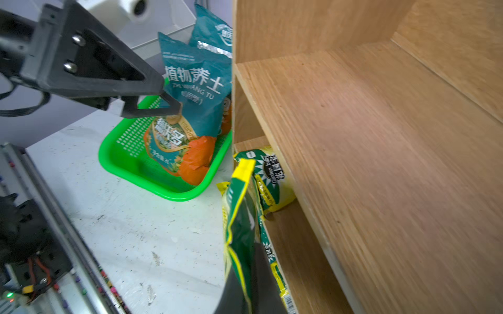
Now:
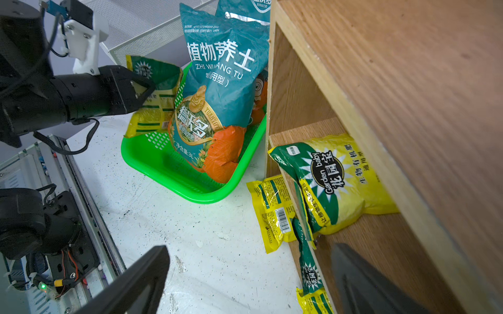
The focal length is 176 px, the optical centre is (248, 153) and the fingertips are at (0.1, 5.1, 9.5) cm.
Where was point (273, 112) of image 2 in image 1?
[236, 127]
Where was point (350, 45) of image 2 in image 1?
[272, 96]
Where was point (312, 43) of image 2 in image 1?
[253, 93]
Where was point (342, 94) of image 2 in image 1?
[265, 123]
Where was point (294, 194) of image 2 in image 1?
[250, 184]
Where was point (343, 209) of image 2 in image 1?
[282, 192]
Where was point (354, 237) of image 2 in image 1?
[291, 213]
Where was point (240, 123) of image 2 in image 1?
[211, 134]
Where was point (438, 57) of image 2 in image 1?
[311, 105]
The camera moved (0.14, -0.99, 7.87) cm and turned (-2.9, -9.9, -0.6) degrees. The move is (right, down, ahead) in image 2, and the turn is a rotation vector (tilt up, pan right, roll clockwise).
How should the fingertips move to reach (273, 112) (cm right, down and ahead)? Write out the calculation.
Match in image 1: (236, 127)
Lens distortion: small
Without the rotation = (236, 127) rotated by (2.9, 9.9, 0.6) degrees = (267, 118)
Parallax in x = 267 - 273 = -6 px, too small to triangulate
Depth ~ 22.0 cm
Right of the camera ~ 3.1 cm
Down from the camera ~ -4.8 cm
From the fingertips = (right, down, depth) - fingertips = (3.1, -4.8, 22.0) - (0.1, 5.1, 9.5) = (3.0, -9.9, 12.5) cm
Between the fingers? no
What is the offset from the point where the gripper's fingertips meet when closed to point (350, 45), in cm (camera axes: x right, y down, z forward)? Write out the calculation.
Match in image 1: (272, 96)
Lens distortion: small
Without the rotation = (272, 96) rotated by (2.9, 9.9, 0.6) degrees = (306, 84)
Parallax in x = 306 - 350 = -44 px
Pixels from centre = 306 - 248 = 58 px
Depth = (focal length * move right - pixels from centre * move ahead) / parallax = (176 * 0.14 - 58 * 7.87) / (-44) = (24.64 - 456.46) / (-44) = -431.82 / (-44) = 9.8 cm
Right of the camera ~ 5.7 cm
Down from the camera ~ -5.6 cm
From the fingertips = (right, down, depth) - fingertips = (5.7, -5.6, 9.8) - (0.1, 5.1, 9.5) = (5.6, -10.7, 0.3) cm
Between the fingers? no
